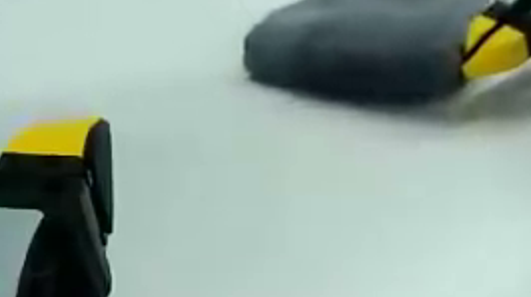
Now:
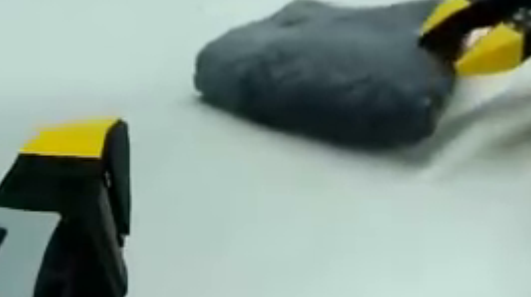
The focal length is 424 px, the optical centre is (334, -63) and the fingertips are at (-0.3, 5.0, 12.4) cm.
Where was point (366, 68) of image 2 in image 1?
[397, 40]
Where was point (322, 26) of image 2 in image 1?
[353, 4]
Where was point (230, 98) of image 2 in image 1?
[276, 76]
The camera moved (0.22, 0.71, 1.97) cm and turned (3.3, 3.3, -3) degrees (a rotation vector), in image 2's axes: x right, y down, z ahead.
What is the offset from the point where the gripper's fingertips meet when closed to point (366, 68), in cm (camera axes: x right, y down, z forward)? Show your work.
Match in image 1: (397, 40)
Lens distortion: small
With the camera's turn undone = (397, 40) rotated by (-3.3, -3.3, 3) degrees = (367, 68)
Disparity in x = 367 - 366 = 1 px, too small to triangulate
Depth by eye ≈ 28.0 cm
Right of the camera ≈ 2.2 cm
Down from the camera ≈ 9.0 cm
From the fingertips = (right, down, depth) - fingertips = (2.2, 9.0, 28.0) - (-0.3, 5.0, 12.4) = (2.5, 4.0, 15.6) cm
Would closing now pinch that exact spot? no
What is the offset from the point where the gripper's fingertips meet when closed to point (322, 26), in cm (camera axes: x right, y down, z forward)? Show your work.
Match in image 1: (353, 4)
Lens distortion: small
With the camera's turn undone = (353, 4) rotated by (-3.3, -3.3, 3) degrees = (324, 30)
Disparity in y = 30 - 26 = 4 px, too small to triangulate
Depth by eye ≈ 38.2 cm
Right of the camera = (x - centre x) × depth / focal length = (322 - 334) × 38.2 / 424 = -1.1 cm
Down from the camera = (y - centre y) × depth / focal length = (26 - (-63)) × 38.2 / 424 = 8.0 cm
From the fingertips = (right, down, depth) - fingertips = (-1.1, 8.0, 38.2) - (-0.3, 5.0, 12.4) = (-0.8, 3.0, 25.8) cm
Would closing now pinch that exact spot? no
